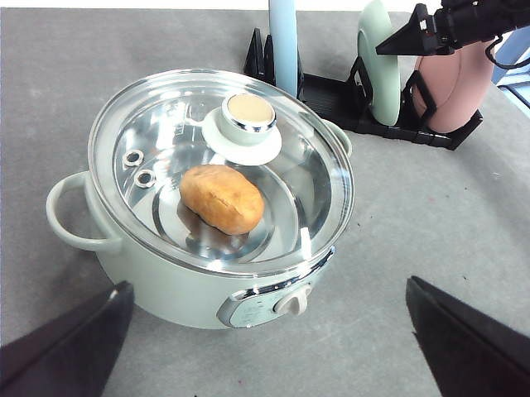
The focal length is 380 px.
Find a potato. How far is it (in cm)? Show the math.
Position in the image: (216, 192)
Edge pixels: (189, 170), (256, 225)
Span in pixels = sqrt((256 - 189)**2 + (225 - 170)**2) = 87 px
Physical span ~ 8.9 cm
Depth = focal length * physical span / span in pixels = 380 * 8.9 / 87 = 38.9 cm
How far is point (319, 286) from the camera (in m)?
0.46
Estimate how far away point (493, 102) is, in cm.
89.0
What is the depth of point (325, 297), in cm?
45.1
